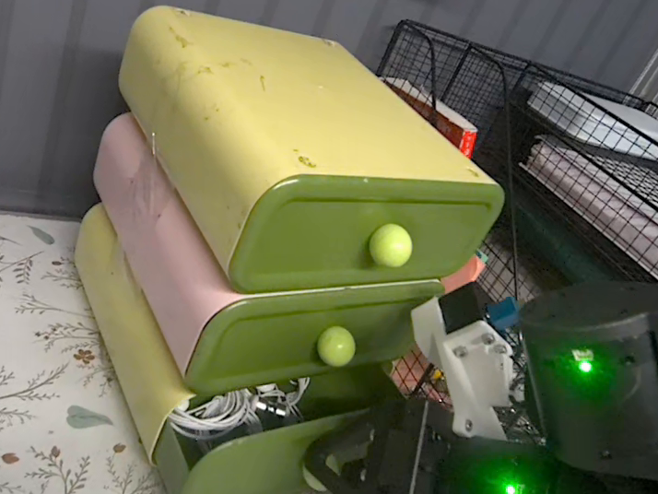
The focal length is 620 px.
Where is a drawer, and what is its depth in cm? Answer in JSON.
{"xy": [292, 148], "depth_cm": 31.8}
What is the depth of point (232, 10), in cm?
57.4
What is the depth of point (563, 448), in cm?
26.3
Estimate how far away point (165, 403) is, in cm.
37.7
